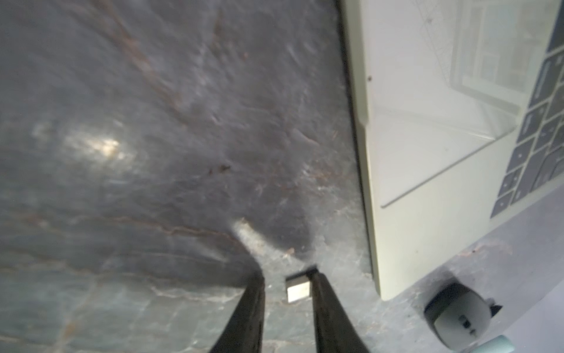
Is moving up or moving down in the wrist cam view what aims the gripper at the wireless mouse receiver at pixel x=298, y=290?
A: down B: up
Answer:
A: down
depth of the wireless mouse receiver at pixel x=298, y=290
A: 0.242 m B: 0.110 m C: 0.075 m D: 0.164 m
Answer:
B: 0.110 m
